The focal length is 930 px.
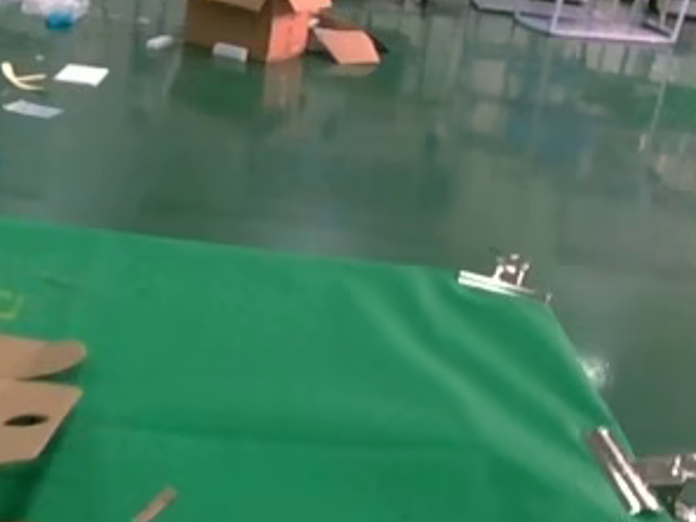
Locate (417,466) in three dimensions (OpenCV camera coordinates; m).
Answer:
(0.039, 0.121, 0.576)

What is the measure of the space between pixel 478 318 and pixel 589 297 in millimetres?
2004

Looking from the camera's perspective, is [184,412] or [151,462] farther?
[184,412]

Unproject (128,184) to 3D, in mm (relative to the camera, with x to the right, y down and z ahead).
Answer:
(-668, -231, 2741)

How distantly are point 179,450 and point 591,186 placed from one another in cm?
314.6

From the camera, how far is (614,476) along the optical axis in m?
0.607

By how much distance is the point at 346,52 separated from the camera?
4.555 metres

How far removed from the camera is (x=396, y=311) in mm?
752

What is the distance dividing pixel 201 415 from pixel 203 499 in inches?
3.06

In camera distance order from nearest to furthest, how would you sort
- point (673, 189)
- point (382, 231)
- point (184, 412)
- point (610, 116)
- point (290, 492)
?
point (290, 492) → point (184, 412) → point (382, 231) → point (673, 189) → point (610, 116)

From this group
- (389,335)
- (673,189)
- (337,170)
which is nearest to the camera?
(389,335)

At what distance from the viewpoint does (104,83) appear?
362.3cm

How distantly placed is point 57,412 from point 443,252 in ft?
7.543

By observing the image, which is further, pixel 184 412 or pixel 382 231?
pixel 382 231

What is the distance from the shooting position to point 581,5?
650.2cm

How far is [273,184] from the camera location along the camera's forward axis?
298.9 cm

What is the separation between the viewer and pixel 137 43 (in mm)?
4286

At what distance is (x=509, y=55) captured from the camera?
17.342 ft

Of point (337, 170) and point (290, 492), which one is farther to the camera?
point (337, 170)

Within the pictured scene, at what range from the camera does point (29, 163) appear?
107.69 inches

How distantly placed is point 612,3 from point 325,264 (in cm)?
640.4

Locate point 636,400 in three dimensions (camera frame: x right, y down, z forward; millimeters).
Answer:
(638, 308, 2244)

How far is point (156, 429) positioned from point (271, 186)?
7.975ft
